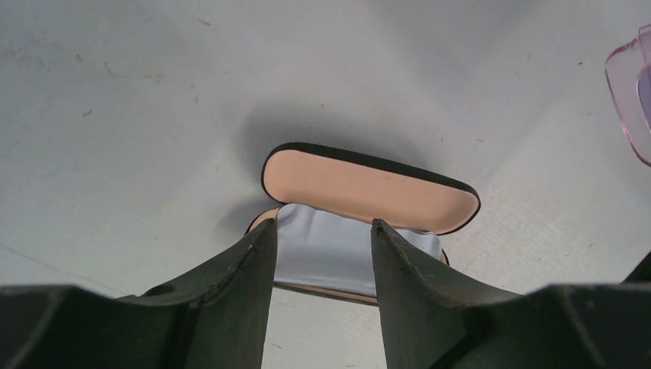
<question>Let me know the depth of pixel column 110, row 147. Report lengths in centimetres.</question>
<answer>The depth is 23.8 cm.</answer>
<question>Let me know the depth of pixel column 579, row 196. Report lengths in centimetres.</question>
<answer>The depth is 29.3 cm.</answer>
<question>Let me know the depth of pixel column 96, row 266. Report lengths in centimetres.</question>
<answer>The depth is 25.3 cm.</answer>
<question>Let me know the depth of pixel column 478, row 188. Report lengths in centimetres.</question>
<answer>The depth is 27.9 cm.</answer>
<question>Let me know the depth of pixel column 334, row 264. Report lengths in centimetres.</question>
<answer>The depth is 25.7 cm.</answer>
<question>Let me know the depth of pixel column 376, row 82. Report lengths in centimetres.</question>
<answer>The depth is 25.2 cm.</answer>
